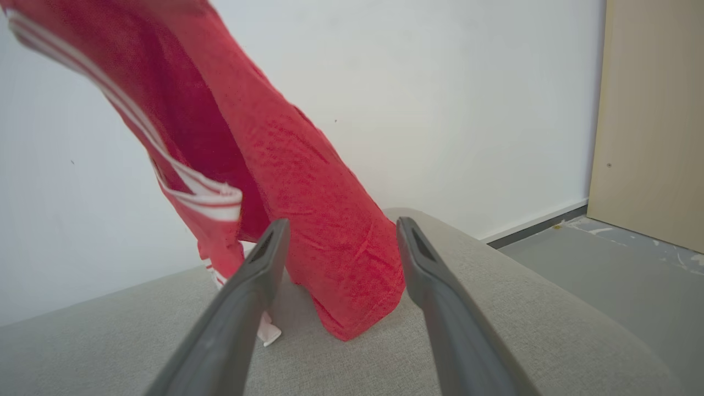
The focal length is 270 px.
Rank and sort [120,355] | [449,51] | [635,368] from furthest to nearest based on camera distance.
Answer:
[449,51], [120,355], [635,368]

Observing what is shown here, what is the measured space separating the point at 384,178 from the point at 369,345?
0.54 metres

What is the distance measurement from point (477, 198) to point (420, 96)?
0.37 metres

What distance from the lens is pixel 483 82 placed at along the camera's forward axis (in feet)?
2.48

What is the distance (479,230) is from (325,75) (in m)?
0.67

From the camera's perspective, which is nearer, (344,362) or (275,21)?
(344,362)

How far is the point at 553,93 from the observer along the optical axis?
0.83m

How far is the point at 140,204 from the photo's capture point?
60.5cm

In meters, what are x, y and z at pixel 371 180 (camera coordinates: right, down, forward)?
(0.053, -0.108, 0.743)

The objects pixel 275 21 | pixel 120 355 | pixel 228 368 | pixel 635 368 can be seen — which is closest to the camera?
pixel 228 368

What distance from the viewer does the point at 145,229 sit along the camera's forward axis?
622 mm

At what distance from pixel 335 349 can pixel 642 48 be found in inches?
46.19

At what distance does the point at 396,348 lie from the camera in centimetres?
26.6

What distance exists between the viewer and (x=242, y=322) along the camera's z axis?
7.1 centimetres

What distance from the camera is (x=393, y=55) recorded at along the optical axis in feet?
2.19

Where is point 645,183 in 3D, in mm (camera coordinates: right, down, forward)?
(921, -112, 798)

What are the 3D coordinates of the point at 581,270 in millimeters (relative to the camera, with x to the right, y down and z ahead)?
(682, 154, 778)

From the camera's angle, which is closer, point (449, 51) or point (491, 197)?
point (449, 51)

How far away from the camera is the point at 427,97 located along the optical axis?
2.368 ft

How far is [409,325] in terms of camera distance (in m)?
0.29

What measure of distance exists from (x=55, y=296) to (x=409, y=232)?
0.90 m

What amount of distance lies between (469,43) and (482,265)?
652mm

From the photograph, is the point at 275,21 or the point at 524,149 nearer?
the point at 275,21
